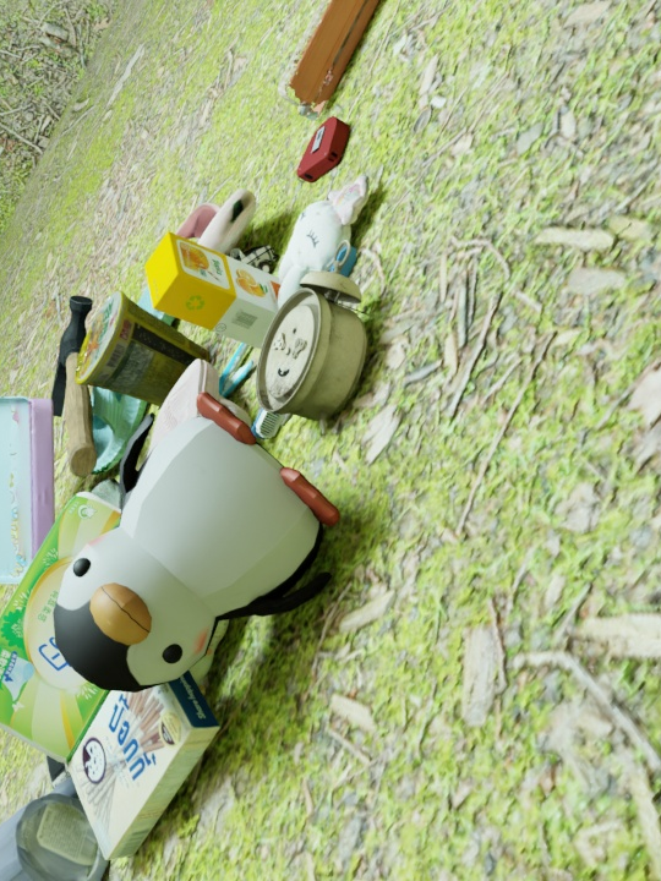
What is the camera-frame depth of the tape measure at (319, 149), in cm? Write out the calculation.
Edge pixels: (339, 118), (307, 182)
Physical size across the view ≈ 6.5 cm
Size in pixels = sqrt((339 - 307)^2 + (182 - 118)^2) = 72 px
Focal length ≈ 1120 px
Depth = focal length * physical size / size in pixels = 1120 * 6.5 / 72 = 101.1 cm
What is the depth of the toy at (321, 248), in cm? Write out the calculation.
Edge pixels: (366, 177), (277, 304)
Physical size across the view ≈ 12.7 cm
Size in pixels = sqrt((366 - 277)^2 + (304 - 177)^2) = 155 px
Depth = focal length * physical size / size in pixels = 1120 * 12.7 / 155 = 91.8 cm
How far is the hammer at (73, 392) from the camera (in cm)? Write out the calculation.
Edge pixels: (70, 296), (76, 476)
Physical size across the view ≈ 19.1 cm
Size in pixels = sqrt((76 - 70)^2 + (476 - 296)^2) = 180 px
Depth = focal length * physical size / size in pixels = 1120 * 19.1 / 180 = 118.8 cm
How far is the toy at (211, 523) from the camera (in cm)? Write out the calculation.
Edge pixels: (298, 472), (97, 688)
Physical size across the view ≈ 19.4 cm
Size in pixels = sqrt((298 - 97)^2 + (688 - 472)^2) = 295 px
Depth = focal length * physical size / size in pixels = 1120 * 19.4 / 295 = 73.7 cm
